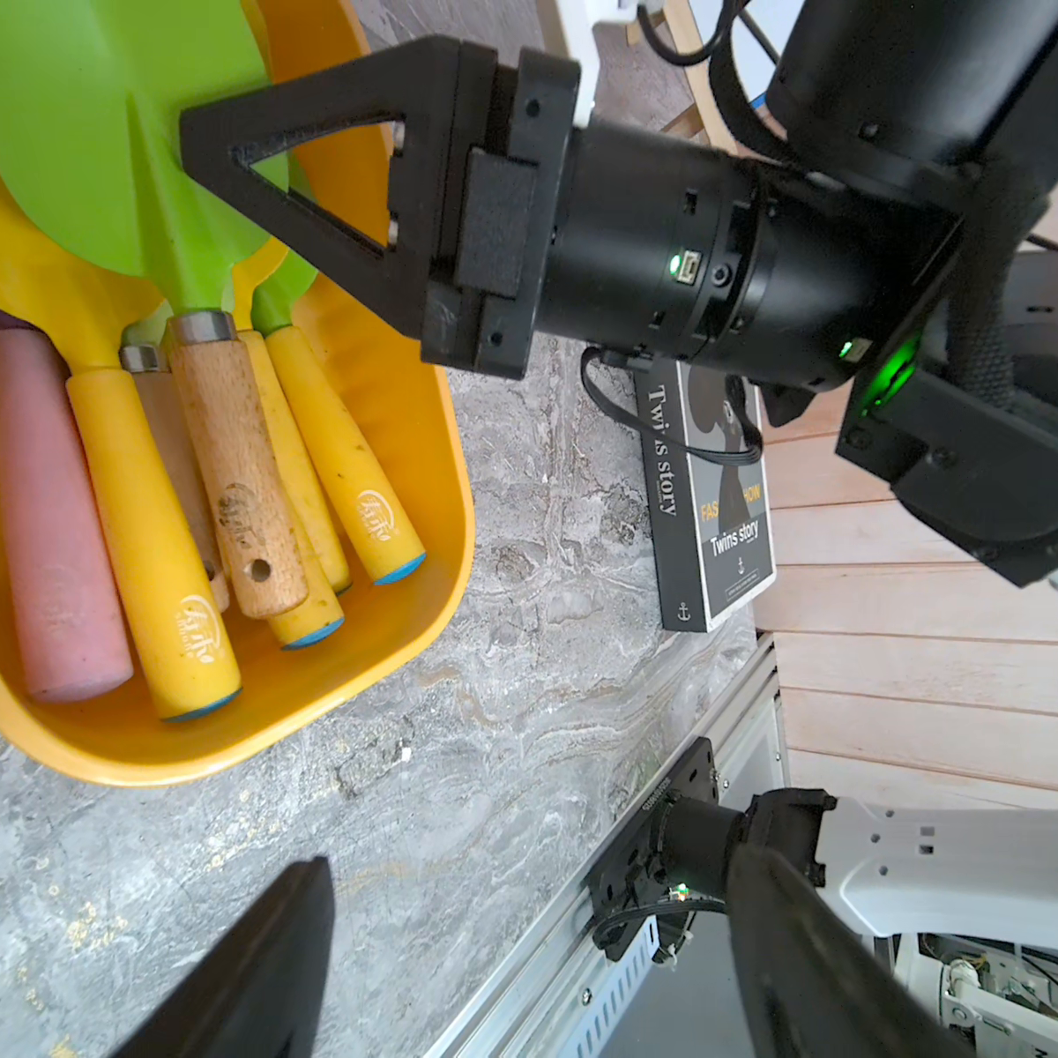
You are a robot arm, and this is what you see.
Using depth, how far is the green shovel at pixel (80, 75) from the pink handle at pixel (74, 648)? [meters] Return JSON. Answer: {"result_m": 0.136}
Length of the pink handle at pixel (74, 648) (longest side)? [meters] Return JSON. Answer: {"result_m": 0.099}
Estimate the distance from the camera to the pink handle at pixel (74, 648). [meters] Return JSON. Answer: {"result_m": 0.163}
